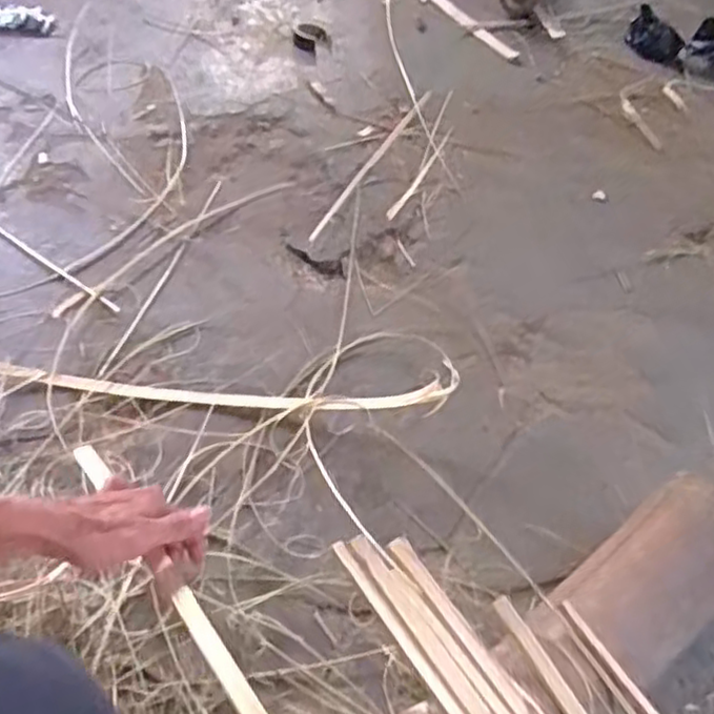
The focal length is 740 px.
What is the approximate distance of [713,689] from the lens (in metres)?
0.623

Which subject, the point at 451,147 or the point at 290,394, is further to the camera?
the point at 451,147

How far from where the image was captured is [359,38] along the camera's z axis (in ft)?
4.068

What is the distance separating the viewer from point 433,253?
92.8 cm

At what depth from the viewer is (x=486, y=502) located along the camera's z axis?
27.96 inches

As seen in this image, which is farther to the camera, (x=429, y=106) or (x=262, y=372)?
(x=429, y=106)

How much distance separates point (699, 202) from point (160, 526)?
0.876 meters

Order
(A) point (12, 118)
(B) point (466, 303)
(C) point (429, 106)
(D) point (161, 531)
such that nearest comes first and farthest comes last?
1. (D) point (161, 531)
2. (B) point (466, 303)
3. (A) point (12, 118)
4. (C) point (429, 106)

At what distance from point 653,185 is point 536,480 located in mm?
544

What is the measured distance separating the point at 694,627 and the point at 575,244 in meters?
0.515

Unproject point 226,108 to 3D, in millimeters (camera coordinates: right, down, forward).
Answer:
(-190, -362, 1078)

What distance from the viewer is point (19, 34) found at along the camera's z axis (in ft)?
3.773

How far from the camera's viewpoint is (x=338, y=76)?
116.0cm

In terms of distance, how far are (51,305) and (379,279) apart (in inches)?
14.82

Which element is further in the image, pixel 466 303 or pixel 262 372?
pixel 466 303

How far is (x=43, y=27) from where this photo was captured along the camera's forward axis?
45.64 inches

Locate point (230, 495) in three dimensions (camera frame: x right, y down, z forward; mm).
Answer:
(-115, 127, 676)

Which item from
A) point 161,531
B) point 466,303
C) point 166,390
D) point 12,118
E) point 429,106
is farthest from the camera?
point 429,106

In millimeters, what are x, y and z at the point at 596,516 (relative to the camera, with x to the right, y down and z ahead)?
(232, 155, 715)

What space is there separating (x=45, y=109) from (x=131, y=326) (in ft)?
1.371

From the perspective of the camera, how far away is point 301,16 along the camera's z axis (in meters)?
1.270

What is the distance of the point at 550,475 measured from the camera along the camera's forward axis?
740mm

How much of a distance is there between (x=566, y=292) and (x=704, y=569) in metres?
0.395
